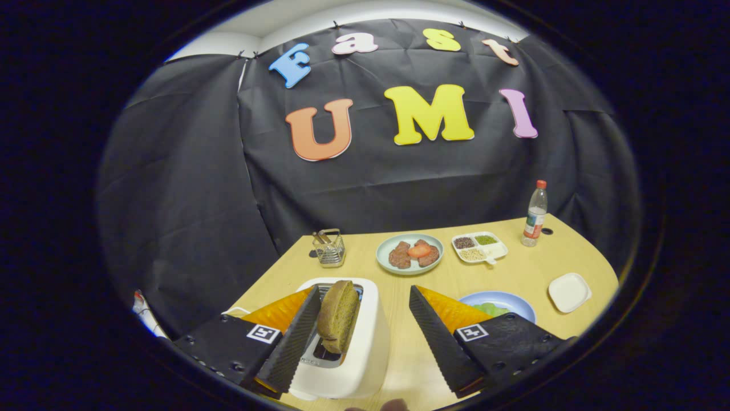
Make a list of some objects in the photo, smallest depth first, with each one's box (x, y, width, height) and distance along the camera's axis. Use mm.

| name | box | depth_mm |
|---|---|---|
| bread slice | [317, 280, 42, 73] | 130 |
| white divided plate | [452, 232, 56, 31] | 444 |
| cooked meat patty | [418, 245, 21, 22] | 493 |
| metal wire basket | [313, 228, 33, 40] | 533 |
| cooked meat patty | [389, 241, 22, 28] | 536 |
| white divided plate | [376, 233, 68, 42] | 587 |
| yellow letter | [384, 84, 90, 61] | 624 |
| orange letter | [285, 99, 68, 63] | 776 |

